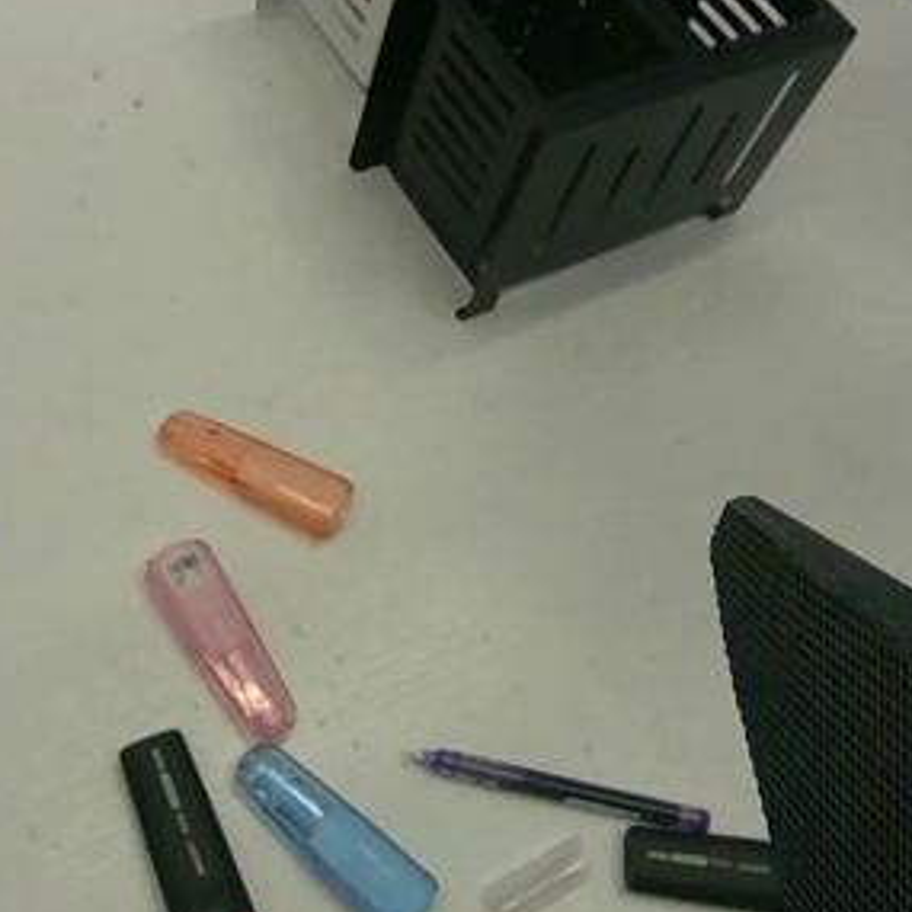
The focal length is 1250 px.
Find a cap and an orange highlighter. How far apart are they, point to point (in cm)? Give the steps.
Cap: pixel (193, 593), depth: about 48.1 cm
Orange highlighter: pixel (280, 481), depth: about 51.5 cm
Gap in the image plane: about 5.0 cm
Depth gap = 51.5 - 48.1 = 3.4 cm
Straight-line distance = sqrt(gap in the image plane^2 + depth gap^2) = sqrt(5.0^2 + 3.4^2) = 6.0 cm
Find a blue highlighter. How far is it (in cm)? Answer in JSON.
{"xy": [392, 894], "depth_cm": 43.6}
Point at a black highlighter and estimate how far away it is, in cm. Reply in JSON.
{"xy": [718, 872], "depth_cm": 46.6}
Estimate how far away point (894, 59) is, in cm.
79.0
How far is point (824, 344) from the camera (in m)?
0.642
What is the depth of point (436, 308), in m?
0.600
